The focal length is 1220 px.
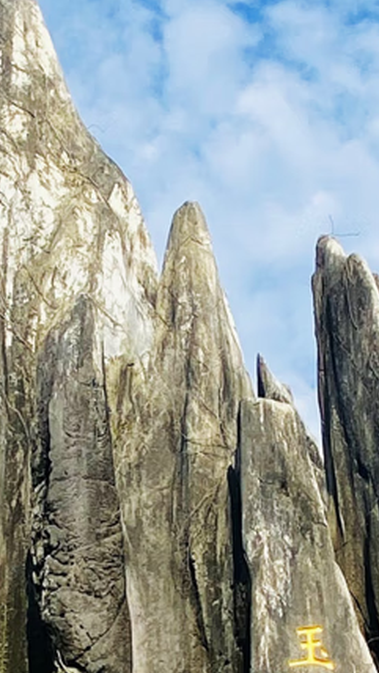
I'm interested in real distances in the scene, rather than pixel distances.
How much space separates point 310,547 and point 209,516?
4.11ft

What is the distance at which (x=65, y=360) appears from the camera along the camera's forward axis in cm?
1099

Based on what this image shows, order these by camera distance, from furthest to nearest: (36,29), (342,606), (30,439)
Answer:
1. (36,29)
2. (30,439)
3. (342,606)

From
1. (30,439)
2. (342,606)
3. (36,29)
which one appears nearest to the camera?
(342,606)

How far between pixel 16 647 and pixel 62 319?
311 cm

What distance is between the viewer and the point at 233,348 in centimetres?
1229

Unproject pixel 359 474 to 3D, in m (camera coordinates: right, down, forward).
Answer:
(1.49, 1.21, 10.76)

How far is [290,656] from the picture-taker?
957 cm

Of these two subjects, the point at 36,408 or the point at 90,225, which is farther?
the point at 90,225

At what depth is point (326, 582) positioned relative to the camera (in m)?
9.85

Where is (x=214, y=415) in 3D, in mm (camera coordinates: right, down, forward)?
(236, 748, 11509)

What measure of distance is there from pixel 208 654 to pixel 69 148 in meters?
6.60

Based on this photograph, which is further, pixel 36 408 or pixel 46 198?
pixel 46 198

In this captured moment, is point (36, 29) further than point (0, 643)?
Yes

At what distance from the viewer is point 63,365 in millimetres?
10974

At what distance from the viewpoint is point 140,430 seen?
11.7m

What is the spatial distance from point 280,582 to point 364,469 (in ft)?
4.80

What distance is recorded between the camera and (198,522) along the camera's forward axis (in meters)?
10.9

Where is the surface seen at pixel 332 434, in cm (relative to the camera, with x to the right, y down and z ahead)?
(130, 90, 1119)

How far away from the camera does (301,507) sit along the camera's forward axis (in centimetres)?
1003

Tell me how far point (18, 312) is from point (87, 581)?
357 centimetres

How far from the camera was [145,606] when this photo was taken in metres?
10.7

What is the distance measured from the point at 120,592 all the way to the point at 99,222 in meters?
4.93
